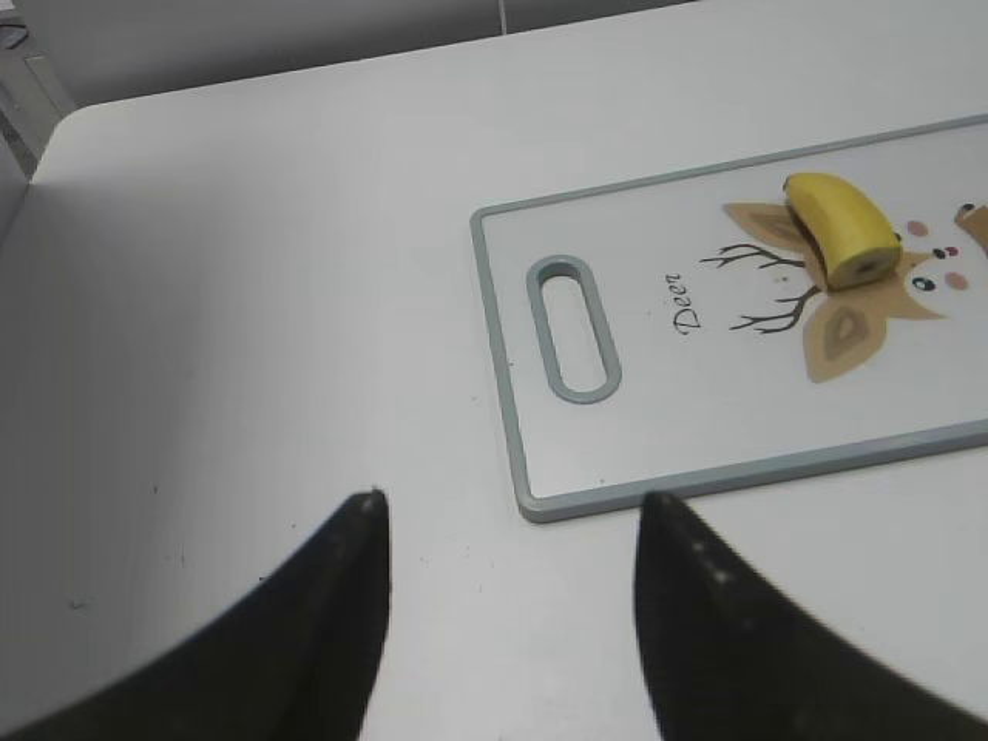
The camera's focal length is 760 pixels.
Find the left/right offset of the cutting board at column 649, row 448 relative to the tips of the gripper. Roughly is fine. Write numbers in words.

right seven centimetres

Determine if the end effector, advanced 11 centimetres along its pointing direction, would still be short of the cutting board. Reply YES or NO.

YES

